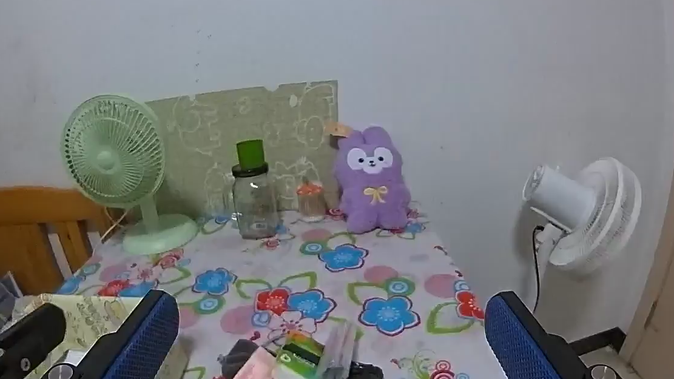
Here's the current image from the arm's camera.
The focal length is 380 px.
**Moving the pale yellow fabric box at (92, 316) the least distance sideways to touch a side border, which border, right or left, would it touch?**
left

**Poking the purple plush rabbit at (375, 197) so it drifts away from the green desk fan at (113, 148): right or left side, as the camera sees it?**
left

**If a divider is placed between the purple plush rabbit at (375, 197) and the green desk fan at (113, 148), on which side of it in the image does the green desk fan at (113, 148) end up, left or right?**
left

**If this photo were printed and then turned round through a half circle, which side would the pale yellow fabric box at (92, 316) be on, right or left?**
right

